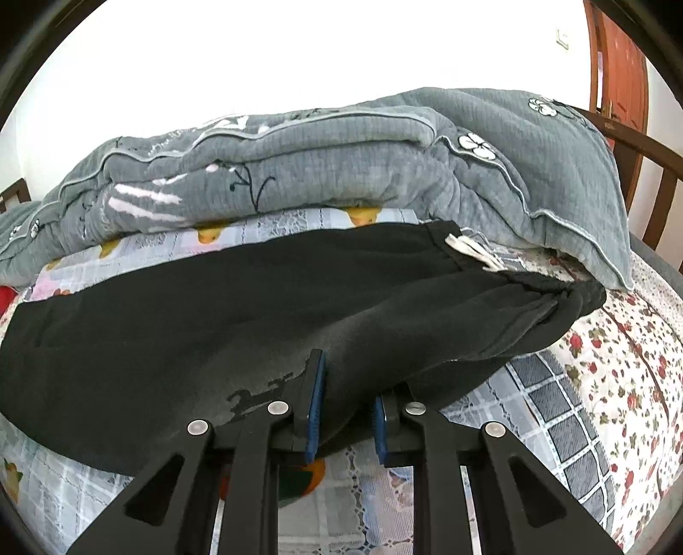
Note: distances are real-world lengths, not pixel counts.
How far from point (401, 109) is point (192, 210)? Answer in a sentence.
Answer:
As the crow flies, point (192, 210) to point (401, 109) is 37.5 cm.
How far from point (144, 400) is point (340, 113)? Answer in a sentence.
Answer:
As the crow flies, point (340, 113) to point (144, 400) is 41.5 cm.
How far from point (462, 163) is point (409, 126)? Answer in a sentence.
Answer:
As the crow flies, point (409, 126) to point (462, 163) is 11.5 cm.
Can you tell me which is farther away, point (144, 400) or point (462, 163)? Answer in a sentence.
Answer:
In this photo, of point (144, 400) and point (462, 163), the more distant one is point (462, 163).
I need the depth offset of point (192, 210) relative to point (319, 468), please. Answer in a sentence.
Answer:
Compared with point (319, 468), point (192, 210) is farther from the lens by 19.6 cm.
Give the depth of point (401, 109) relative to the camera. Answer in a sentence.
Answer:
Point (401, 109) lies at roughly 36.1 cm from the camera.
Can you tell how far point (409, 126) is from the camera? Answer in a sentence.
Answer:
Relative to the camera, point (409, 126) sits at a depth of 31.4 cm.
Distance of point (340, 113) from the lens? Answer in a sentence.
Answer:
From the lens, point (340, 113) is about 31.8 cm away.
